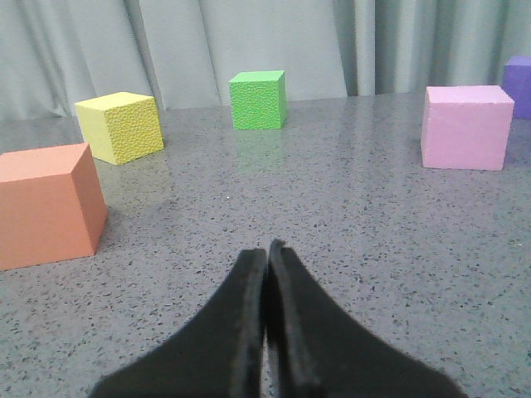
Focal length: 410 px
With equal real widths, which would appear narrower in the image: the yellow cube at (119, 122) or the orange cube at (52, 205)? the yellow cube
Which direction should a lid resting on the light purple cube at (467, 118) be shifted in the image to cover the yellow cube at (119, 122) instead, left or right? left
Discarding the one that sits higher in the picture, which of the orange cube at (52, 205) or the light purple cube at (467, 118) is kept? the orange cube
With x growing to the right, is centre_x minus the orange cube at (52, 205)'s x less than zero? no
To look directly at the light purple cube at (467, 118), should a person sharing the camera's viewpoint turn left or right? right
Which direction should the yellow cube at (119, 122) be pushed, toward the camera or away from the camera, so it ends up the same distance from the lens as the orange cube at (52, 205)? toward the camera
